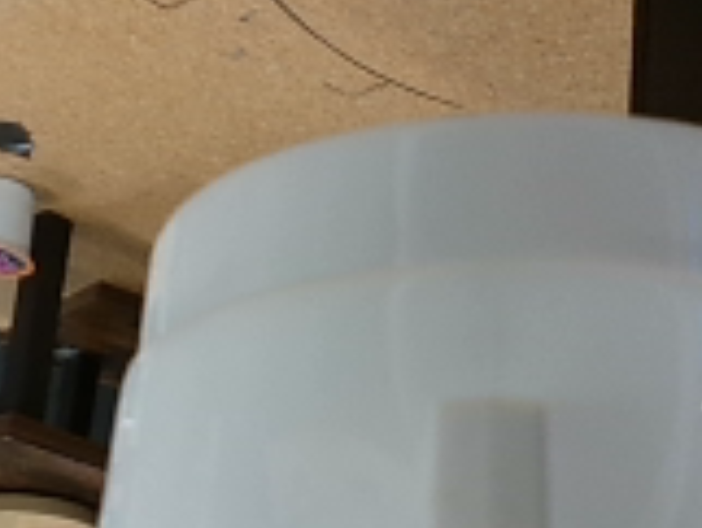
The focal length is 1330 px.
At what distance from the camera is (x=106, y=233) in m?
0.801

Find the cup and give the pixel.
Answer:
(516, 408)

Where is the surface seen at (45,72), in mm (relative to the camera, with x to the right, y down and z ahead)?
(-145, -91, 630)

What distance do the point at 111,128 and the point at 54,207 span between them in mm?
117

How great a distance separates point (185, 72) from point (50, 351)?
0.686 feet

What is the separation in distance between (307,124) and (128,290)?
11.05 inches

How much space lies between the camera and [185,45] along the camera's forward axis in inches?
23.41

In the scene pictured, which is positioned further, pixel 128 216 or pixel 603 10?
pixel 128 216

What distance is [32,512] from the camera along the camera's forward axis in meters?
0.781

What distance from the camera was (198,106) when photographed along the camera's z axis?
2.115 feet

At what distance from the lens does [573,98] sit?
1.981ft

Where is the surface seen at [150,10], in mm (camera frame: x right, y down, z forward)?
(-86, -108, 573)

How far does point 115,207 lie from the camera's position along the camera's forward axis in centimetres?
76.6

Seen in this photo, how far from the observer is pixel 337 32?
57.3cm

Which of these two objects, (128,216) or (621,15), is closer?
(621,15)

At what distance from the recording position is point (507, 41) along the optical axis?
0.567 metres

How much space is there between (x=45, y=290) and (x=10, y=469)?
10.5 centimetres
